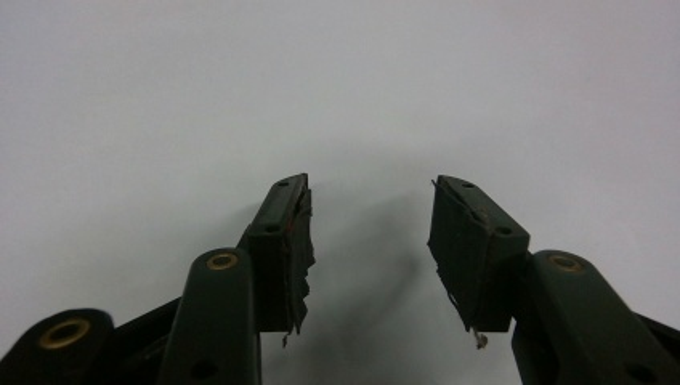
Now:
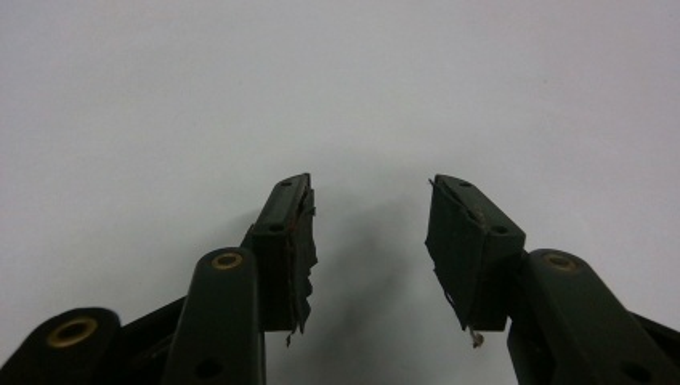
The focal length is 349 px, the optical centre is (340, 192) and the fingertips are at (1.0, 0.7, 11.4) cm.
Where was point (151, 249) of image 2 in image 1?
[154, 242]
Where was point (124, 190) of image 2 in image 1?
[126, 183]
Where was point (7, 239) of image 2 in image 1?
[11, 233]
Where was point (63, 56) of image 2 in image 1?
[67, 51]
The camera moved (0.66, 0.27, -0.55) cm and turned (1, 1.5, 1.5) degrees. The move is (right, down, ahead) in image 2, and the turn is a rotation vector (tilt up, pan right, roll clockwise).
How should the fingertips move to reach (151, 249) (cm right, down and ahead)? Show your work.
In image 1: (154, 242)
Lens distortion: small
Without the rotation = (154, 242) rotated by (-1, -1.5, -1.5) degrees = (143, 254)
Shift in x = 143 - 151 = -8 px, too small to triangulate
Depth by eye ≈ 12.4 cm
Right of the camera = (x - centre x) × depth / focal length = (151 - 340) × 12.4 / 349 = -6.7 cm
Down from the camera = (y - centre y) × depth / focal length = (249 - 192) × 12.4 / 349 = 2.0 cm
From the fingertips = (right, down, depth) - fingertips = (-6.7, 2.0, 12.4) - (1.0, 0.7, 11.4) = (-7.7, 1.3, 1.0) cm
Would closing now pinch that exact spot? no
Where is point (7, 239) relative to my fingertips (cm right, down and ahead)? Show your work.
In image 1: (11, 233)
Lens distortion: too large to triangulate
Depth by eye ≈ 12.5 cm
Right of the camera = (x - centre x) × depth / focal length = (7 - 340) × 12.5 / 349 = -11.9 cm
Down from the camera = (y - centre y) × depth / focal length = (239 - 192) × 12.5 / 349 = 1.7 cm
From the fingertips = (right, down, depth) - fingertips = (-11.9, 1.7, 12.5) - (1.0, 0.7, 11.4) = (-12.9, 1.0, 1.1) cm
Would closing now pinch that exact spot? no
